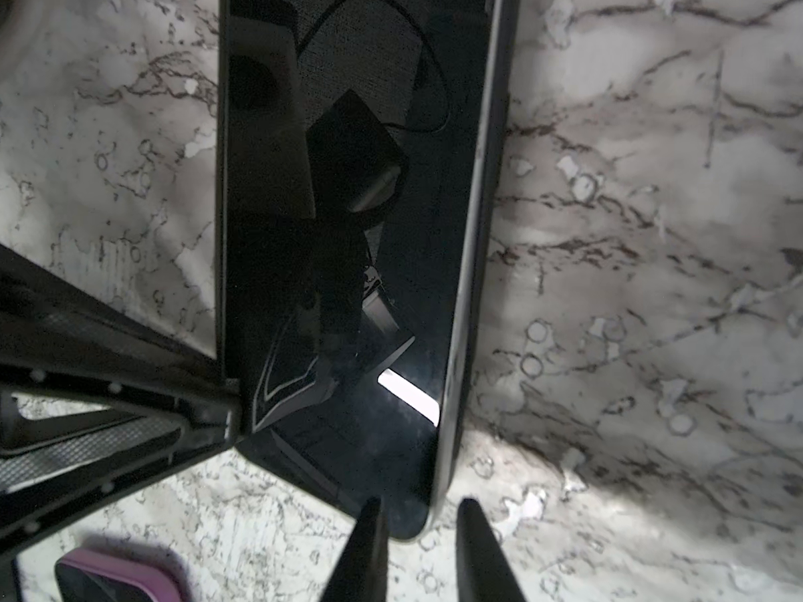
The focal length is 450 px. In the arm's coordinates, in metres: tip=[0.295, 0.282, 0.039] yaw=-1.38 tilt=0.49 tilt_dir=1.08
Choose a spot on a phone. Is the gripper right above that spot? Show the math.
Phone: pixel (122, 600)
Spot straight below the gripper: (453, 465)
Gap right in the picture ~ -0.134 m
Gap up in the picture ~ -0.082 m
Picture right, in the arm's axes = (cos(yaw), sin(yaw)) = (cos(-1.38), sin(-1.38)) = (0.190, -0.982)
Picture up, in the arm's axes = (-sin(yaw), cos(yaw)) = (0.982, 0.190)
Move = gap right * picture right + gap up * picture up = -0.134 * (0.190, -0.982) + (-0.082) * (0.982, 0.190) = (-0.106, 0.116) m
New position = tip + move = (0.295, 0.282) + (-0.106, 0.116) = (0.189, 0.398) m
Length of the move = sqrt((-0.106)**2 + 0.116**2) = 0.157 m
Lined up (within 0.02 m)? 0.157 >= 0.02, so no
